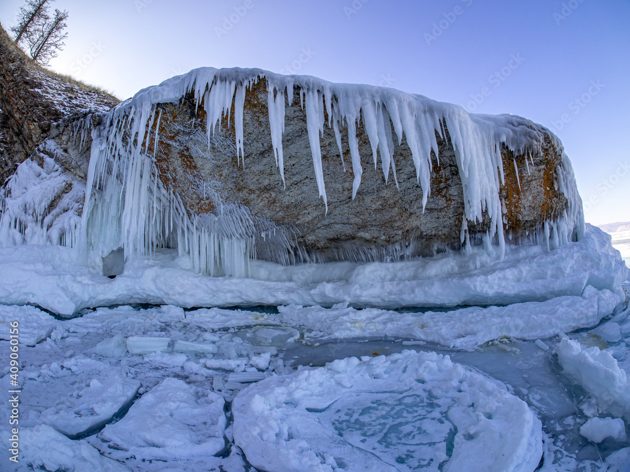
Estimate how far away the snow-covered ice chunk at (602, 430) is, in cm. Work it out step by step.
Edge pixels: (579, 431), (624, 428)
Real size ≈ 25.8 cm
Size in pixels = √((624 - 579)² + (431 - 428)²) = 45 px
Focal length ≈ 360 px
Distance from the camera = focal length × real size / size in pixels = 360 × 25.8 / 45 = 206.4 cm
